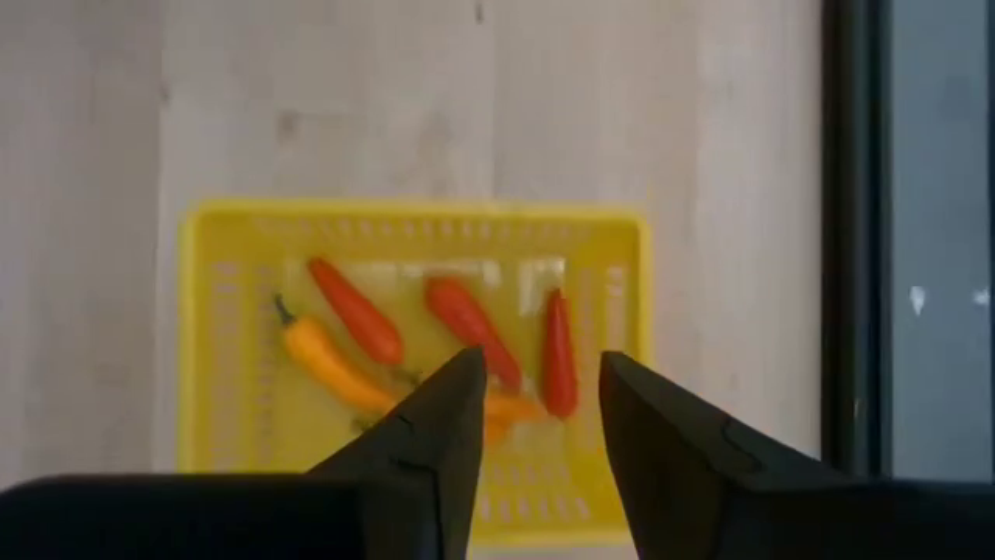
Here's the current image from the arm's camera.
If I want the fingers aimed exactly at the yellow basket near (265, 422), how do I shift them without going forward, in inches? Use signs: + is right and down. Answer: (-4, 3)
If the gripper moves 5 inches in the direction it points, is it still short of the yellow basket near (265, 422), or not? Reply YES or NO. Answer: NO
